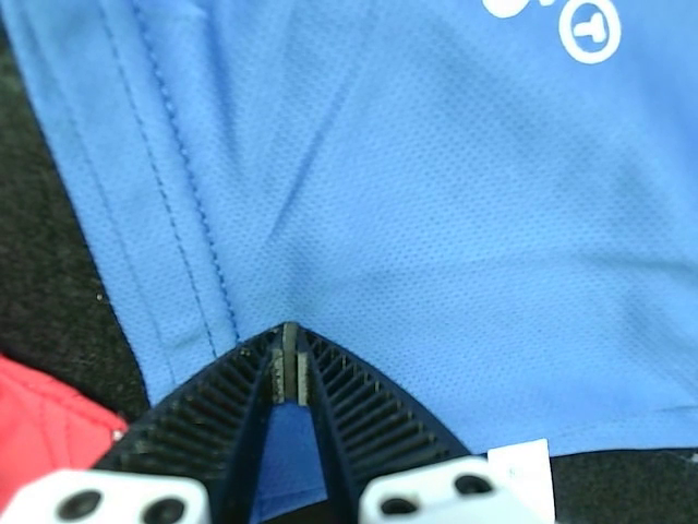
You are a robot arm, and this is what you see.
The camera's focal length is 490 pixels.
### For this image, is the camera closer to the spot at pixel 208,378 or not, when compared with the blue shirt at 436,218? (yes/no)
Yes

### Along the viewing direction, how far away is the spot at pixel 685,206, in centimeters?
12.7cm

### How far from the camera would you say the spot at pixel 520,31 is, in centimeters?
12.2cm

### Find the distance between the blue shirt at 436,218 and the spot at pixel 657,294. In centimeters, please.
6.4cm

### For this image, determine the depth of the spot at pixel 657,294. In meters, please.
0.133m

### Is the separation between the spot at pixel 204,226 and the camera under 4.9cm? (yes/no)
No

